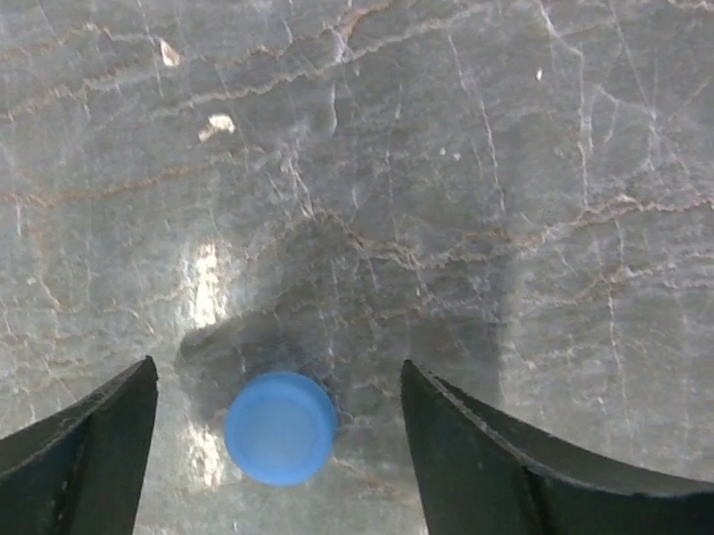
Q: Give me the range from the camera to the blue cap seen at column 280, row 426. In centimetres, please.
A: 15.4
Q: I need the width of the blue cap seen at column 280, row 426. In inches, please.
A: 1.3
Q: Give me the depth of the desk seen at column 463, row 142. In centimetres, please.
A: 14.2
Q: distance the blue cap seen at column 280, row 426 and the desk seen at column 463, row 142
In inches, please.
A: 3.8
